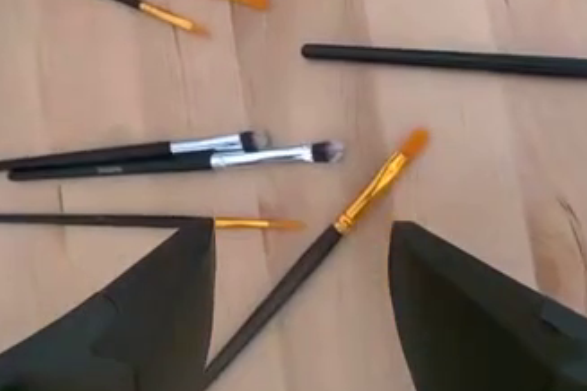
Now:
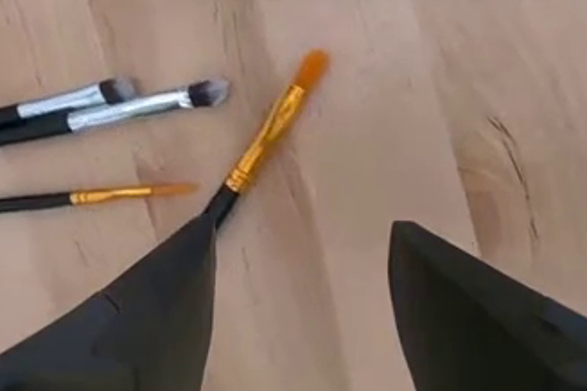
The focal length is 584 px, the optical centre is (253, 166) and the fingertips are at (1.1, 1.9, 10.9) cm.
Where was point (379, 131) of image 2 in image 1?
[465, 198]
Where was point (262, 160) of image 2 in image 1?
[365, 210]
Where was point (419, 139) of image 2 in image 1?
[498, 208]
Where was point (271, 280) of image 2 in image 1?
[360, 311]
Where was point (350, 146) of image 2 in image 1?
[440, 207]
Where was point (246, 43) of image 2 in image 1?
[363, 116]
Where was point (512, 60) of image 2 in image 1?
[582, 154]
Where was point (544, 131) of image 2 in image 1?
out of view
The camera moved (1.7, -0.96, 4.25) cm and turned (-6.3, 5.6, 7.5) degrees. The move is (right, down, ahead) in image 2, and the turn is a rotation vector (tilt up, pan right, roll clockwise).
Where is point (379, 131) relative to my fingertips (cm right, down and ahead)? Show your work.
In image 1: (465, 198)
Lens distortion: small
Without the rotation = (465, 198) rotated by (6.3, -5.6, -7.5) degrees = (401, 110)
Parallax in x = 401 - 379 = 22 px
Pixels from centre = 401 - 253 = 148 px
Depth = (focal length * move right - pixels from centre * move ahead) / parallax = (584 * 1.7 - 148 * 4.25) / 22 = (992.8 - 629) / 22 = 363.8 / 22 = 16.5 cm
Right of the camera = (x - centre x) * depth / focal length = (379 - 253) * 16.5 / 584 = 3.6 cm
Down from the camera = (y - centre y) * depth / focal length = (131 - 166) * 16.5 / 584 = -1.0 cm
Offset = (right, down, depth) - fingertips = (3.6, -1.0, 16.5) - (1.1, 1.9, 10.9) = (2.5, -2.9, 5.6) cm
Between the fingers? no
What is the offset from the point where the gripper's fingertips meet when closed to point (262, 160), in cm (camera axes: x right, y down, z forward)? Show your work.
In image 1: (365, 210)
Lens distortion: small
Without the rotation = (365, 210) rotated by (6.3, -5.6, -7.5) degrees = (307, 135)
Parallax in x = 307 - 262 = 45 px
Pixels from centre = 307 - 253 = 54 px
Depth = (focal length * move right - pixels from centre * move ahead) / parallax = (584 * 1.7 - 54 * 4.25) / 45 = (992.8 - 229.5) / 45 = 763.3 / 45 = 17.0 cm
Right of the camera = (x - centre x) * depth / focal length = (262 - 253) * 17.0 / 584 = 0.3 cm
Down from the camera = (y - centre y) * depth / focal length = (160 - 166) * 17.0 / 584 = -0.2 cm
Offset = (right, down, depth) - fingertips = (0.3, -0.2, 17.0) - (1.1, 1.9, 10.9) = (-0.8, -2.1, 6.1) cm
Between the fingers? no
